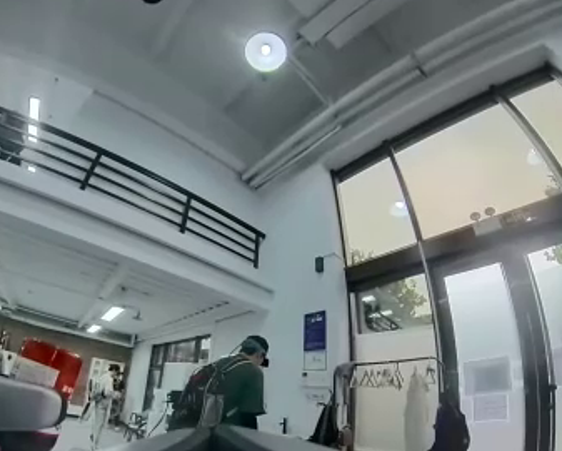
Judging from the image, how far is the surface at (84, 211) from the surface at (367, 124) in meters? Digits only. 3.9
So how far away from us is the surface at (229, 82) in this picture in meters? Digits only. 4.4
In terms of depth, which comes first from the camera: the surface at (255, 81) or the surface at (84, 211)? surface at (84, 211)
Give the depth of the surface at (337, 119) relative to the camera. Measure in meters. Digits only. 4.0
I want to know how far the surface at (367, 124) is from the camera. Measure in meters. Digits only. 3.9
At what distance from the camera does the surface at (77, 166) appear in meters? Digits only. 2.3
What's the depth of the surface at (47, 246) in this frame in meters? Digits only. 2.3
